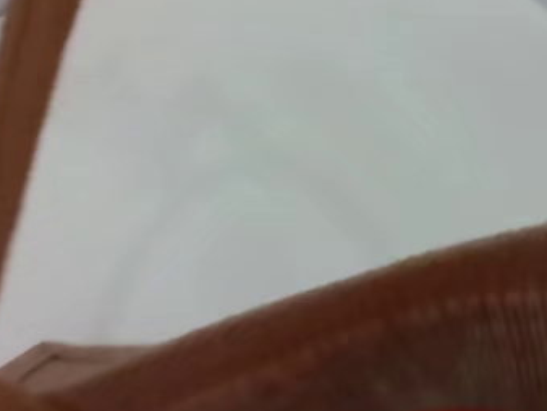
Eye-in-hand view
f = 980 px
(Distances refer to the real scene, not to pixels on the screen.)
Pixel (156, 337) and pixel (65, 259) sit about 79 mm from each other.
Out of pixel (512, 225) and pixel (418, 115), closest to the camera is pixel (512, 225).
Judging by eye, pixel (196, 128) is 577 mm from the camera.
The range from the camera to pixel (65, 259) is 505 mm.
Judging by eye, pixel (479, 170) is 517 mm from the camera.
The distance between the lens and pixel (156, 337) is 458 mm.
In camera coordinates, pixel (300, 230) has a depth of 501 mm.
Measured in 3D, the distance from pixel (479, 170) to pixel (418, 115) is 59 mm.
